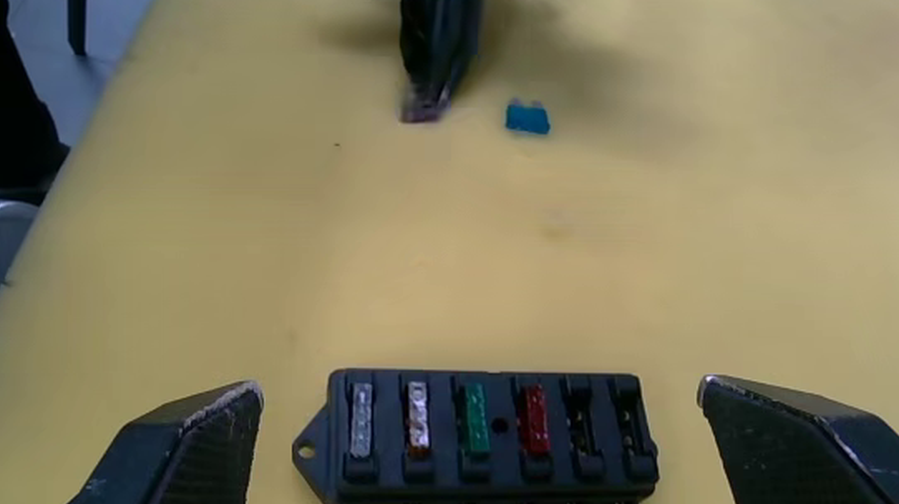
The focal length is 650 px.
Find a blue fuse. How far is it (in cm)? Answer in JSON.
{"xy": [521, 118], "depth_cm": 27.0}
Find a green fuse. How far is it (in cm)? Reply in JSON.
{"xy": [475, 421], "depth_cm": 17.3}
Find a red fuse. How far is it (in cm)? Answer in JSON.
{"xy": [533, 400], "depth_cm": 17.8}
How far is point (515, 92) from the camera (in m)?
0.28
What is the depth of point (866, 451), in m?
0.07
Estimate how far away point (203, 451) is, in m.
0.08
